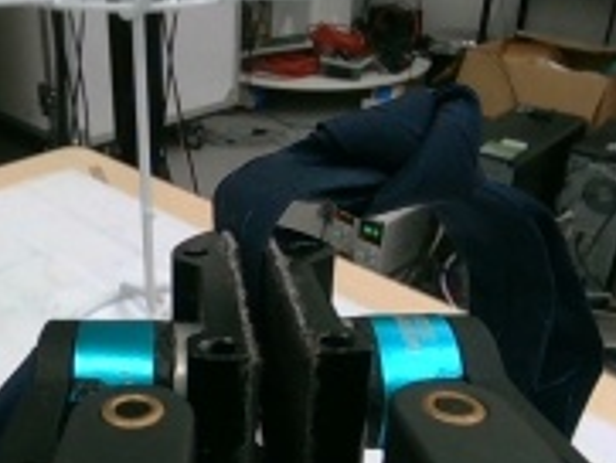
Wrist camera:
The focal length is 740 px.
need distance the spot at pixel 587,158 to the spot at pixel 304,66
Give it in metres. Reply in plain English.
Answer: Somewhere around 1.65 m.
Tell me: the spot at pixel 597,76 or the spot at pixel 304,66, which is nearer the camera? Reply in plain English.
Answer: The closer one is the spot at pixel 597,76.
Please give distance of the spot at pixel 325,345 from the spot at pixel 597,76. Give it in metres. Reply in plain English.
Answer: Looks like 2.55 m.
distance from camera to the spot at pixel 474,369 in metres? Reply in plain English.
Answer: 0.09 m, roughly.
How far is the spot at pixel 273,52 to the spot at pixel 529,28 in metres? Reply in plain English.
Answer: 1.10 m or so.
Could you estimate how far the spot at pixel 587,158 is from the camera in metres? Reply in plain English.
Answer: Roughly 1.71 m from the viewpoint.
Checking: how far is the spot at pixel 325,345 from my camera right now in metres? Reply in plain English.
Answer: 0.08 m or so.
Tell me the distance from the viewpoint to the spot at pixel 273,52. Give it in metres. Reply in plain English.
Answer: Somewhere near 3.13 m.
